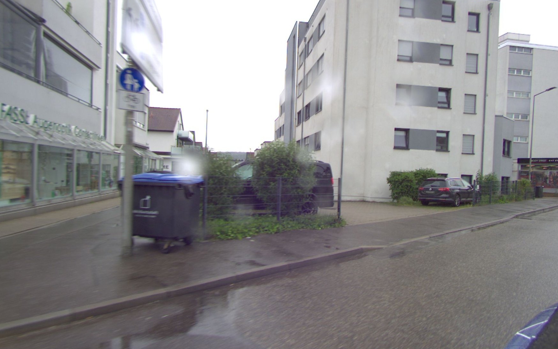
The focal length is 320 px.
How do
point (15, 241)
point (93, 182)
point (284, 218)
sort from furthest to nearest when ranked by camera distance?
point (93, 182) > point (284, 218) > point (15, 241)

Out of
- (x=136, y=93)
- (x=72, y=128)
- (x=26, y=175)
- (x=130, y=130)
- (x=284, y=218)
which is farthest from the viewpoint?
(x=130, y=130)

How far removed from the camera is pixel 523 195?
21.5 metres

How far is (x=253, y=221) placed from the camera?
7.44 metres

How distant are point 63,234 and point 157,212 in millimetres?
3032

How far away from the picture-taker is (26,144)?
983 centimetres

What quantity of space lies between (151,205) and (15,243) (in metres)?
2.87

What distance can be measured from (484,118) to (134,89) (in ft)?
82.8

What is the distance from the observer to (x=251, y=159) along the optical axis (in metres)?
8.88

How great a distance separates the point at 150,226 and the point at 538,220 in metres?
13.8

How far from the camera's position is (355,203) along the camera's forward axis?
18.9m

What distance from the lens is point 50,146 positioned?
11196 millimetres

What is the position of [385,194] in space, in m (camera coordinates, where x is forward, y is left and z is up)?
(21.27, -7.05, -1.31)

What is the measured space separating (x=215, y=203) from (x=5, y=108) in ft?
21.3

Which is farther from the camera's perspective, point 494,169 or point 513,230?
point 494,169

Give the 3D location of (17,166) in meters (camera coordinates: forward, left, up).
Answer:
(13.37, 11.24, 0.34)

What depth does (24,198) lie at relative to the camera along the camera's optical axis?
9.44 m

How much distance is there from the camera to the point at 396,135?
2159cm

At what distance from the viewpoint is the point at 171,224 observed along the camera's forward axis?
532 cm

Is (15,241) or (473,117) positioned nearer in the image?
(15,241)

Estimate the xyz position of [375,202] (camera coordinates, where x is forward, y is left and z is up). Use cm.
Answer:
(1957, -590, -164)

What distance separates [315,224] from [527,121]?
4595 centimetres
